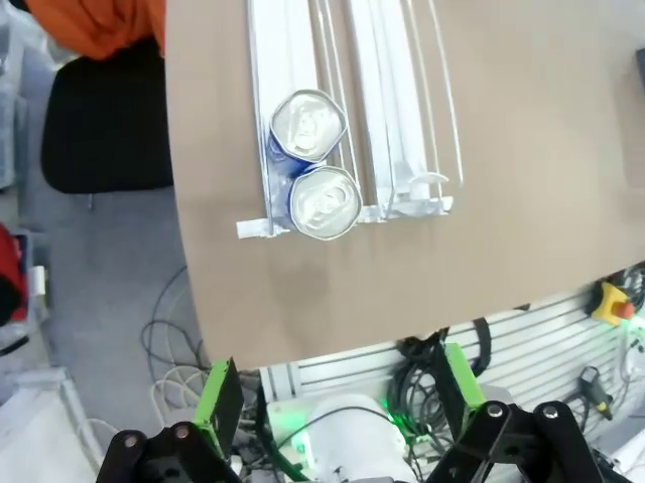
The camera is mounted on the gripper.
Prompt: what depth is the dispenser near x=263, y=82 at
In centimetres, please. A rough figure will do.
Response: approximately 35 cm

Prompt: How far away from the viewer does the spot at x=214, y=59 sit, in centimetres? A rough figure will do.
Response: approximately 34 cm

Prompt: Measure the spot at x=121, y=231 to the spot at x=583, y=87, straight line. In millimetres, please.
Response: approximately 1394 mm

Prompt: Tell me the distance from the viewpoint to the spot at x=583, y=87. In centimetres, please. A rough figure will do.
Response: approximately 44 cm

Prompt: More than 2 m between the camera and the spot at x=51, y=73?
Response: no

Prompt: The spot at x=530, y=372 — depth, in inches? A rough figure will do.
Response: approximately 26 in

